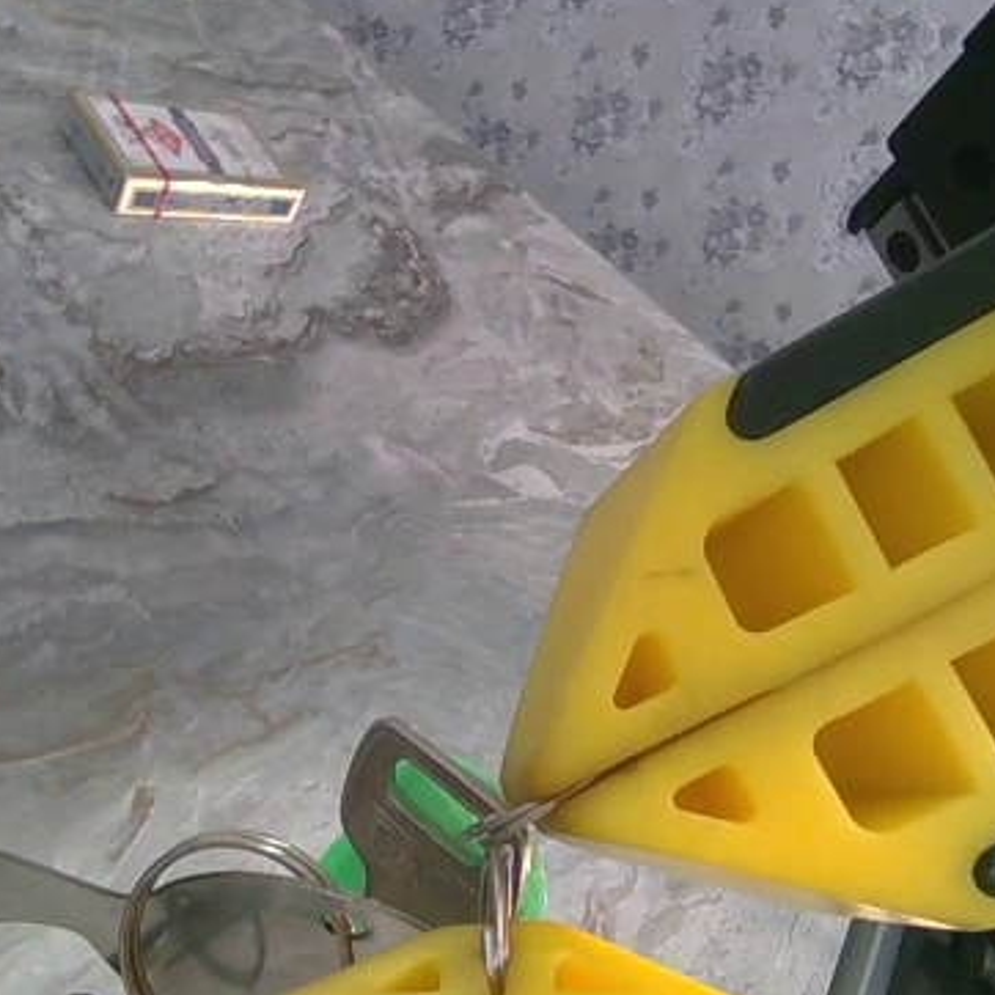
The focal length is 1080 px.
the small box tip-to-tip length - 10 cm
